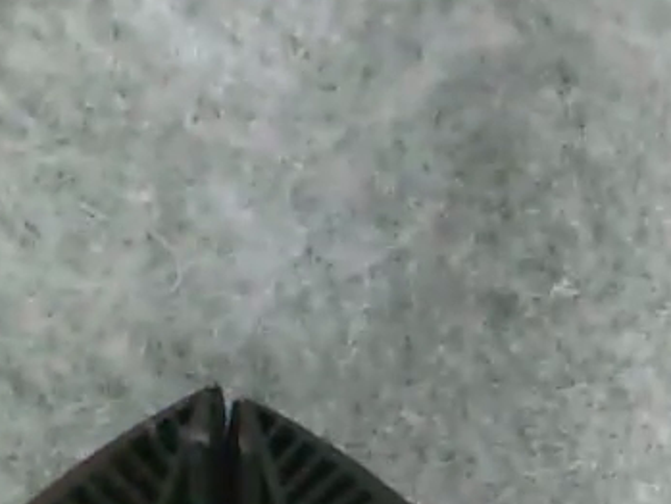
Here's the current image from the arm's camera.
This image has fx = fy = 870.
The depth of the spot at [118, 260] is 5.0 inches.
The distance from the camera to the spot at [416, 270] is 5.7 inches.
Looking through the camera, the spot at [320, 433] is about 5.4 inches away.
